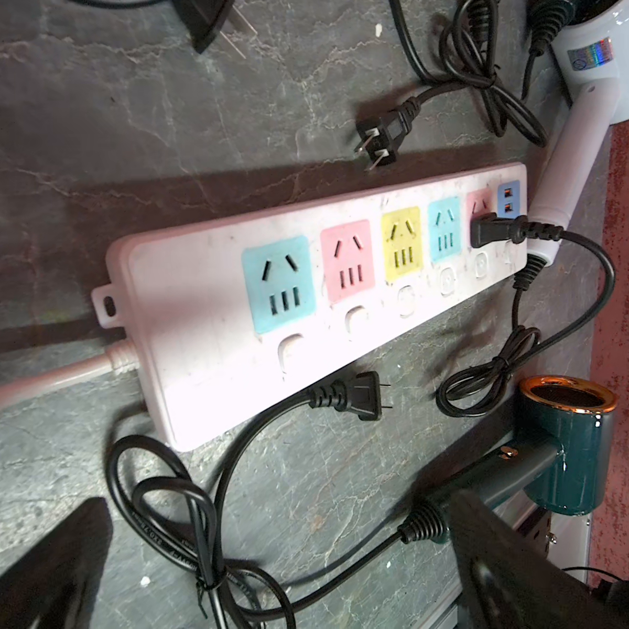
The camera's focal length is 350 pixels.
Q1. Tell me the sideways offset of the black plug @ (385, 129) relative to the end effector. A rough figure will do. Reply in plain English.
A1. That's 6cm to the right.

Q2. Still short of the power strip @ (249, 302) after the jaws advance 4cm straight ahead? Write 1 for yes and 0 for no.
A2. 1

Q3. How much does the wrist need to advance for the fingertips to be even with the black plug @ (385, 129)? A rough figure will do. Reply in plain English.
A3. Still 16cm.

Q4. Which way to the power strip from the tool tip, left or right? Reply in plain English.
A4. Going by the photo, left.

